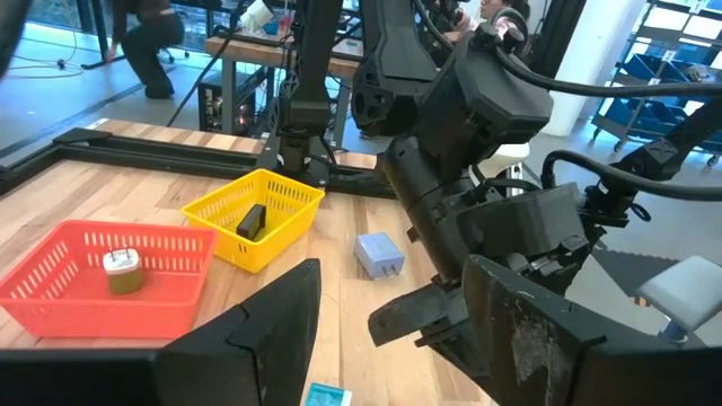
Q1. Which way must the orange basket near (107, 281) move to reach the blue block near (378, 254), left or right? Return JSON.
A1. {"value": "right"}

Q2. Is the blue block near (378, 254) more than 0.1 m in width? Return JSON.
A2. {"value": false}

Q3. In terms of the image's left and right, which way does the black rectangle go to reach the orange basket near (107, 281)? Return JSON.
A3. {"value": "left"}

